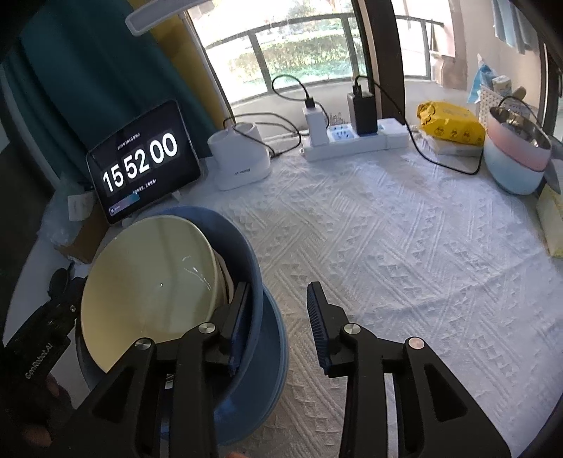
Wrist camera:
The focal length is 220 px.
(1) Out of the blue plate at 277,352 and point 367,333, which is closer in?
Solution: The nearer one is point 367,333.
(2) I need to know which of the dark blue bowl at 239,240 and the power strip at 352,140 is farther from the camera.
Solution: That's the power strip.
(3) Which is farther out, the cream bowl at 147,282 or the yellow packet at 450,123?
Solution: The yellow packet is deeper.
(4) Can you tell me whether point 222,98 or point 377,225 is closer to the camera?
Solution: That's point 377,225.
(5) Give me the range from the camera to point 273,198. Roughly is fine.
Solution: Somewhere near 30 centimetres.
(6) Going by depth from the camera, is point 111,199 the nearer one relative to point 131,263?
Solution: no
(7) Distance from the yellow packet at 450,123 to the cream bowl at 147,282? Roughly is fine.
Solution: Roughly 45 centimetres in a straight line.
